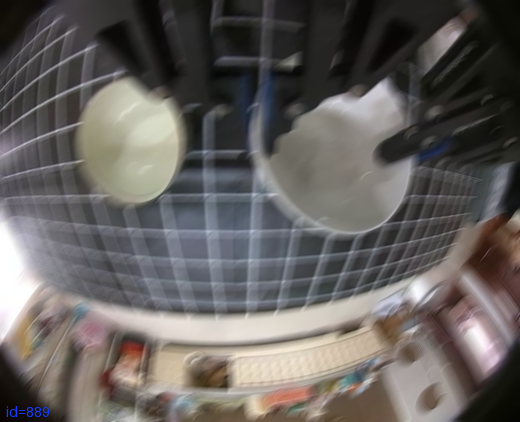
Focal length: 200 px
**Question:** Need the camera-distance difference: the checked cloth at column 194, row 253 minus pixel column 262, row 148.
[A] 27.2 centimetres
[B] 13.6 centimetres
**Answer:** [B]

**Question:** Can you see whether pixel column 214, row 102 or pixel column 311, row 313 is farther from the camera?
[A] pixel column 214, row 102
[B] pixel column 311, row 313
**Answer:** [B]

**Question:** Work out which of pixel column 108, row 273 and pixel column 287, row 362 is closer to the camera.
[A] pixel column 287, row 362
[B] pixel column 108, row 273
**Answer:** [B]

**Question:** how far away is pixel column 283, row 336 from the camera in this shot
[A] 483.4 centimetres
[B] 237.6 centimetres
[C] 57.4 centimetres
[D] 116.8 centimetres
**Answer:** [D]

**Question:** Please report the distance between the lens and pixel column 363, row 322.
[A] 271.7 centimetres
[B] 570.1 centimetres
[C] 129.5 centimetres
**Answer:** [C]

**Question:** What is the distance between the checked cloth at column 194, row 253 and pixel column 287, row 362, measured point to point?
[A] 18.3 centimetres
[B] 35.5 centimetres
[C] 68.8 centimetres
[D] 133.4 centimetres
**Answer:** [D]

